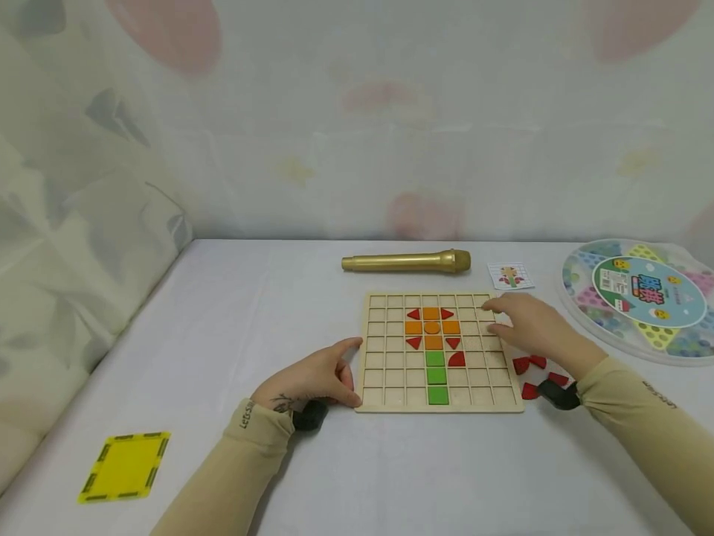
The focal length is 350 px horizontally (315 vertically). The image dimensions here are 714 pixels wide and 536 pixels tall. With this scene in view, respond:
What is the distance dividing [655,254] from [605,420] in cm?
46.3

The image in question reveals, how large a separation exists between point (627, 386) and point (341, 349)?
33.8 cm

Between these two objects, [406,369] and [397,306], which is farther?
[397,306]

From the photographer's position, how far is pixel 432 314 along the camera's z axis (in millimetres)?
565

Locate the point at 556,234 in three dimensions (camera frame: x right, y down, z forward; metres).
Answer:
(0.419, -0.078, 0.688)

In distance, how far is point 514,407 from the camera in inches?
17.43

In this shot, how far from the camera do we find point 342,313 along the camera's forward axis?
0.59m

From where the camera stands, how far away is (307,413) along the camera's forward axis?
45.7 cm

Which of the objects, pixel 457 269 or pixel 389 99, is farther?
pixel 457 269

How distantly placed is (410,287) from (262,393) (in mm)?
311

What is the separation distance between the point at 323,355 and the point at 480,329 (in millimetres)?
249

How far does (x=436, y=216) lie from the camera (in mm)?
684

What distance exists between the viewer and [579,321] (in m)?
0.52

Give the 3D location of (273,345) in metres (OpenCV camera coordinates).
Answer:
(-0.130, 0.134, 0.567)

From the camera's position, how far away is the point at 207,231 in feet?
2.60

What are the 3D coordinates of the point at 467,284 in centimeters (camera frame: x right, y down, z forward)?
(20.0, 3.3, 61.3)

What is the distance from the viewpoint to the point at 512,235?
2.266ft

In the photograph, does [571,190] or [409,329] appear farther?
[571,190]

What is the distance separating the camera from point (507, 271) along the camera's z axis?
0.63 meters

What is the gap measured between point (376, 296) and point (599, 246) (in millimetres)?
452

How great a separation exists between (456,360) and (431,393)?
66mm
